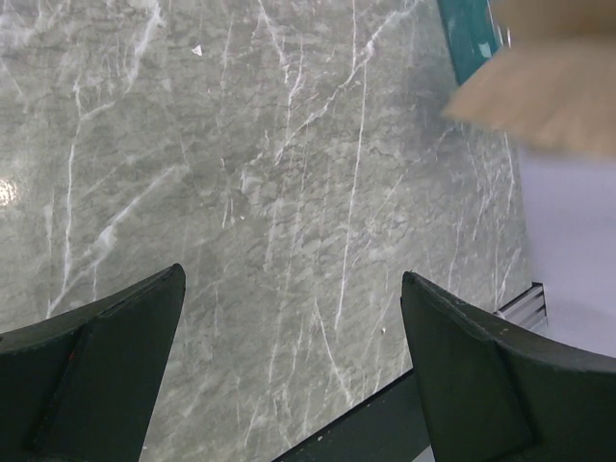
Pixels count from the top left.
Prompt: The surface at x=555, y=245 closer than the surface at x=230, y=294?
A: No B: Yes
Response: A

Prompt: The surface at x=405, y=423 closer than the surface at x=20, y=88?
A: Yes B: No
Response: B

Prompt: The surface at x=465, y=296 closer than the surface at x=94, y=59?
A: No B: Yes
Response: A

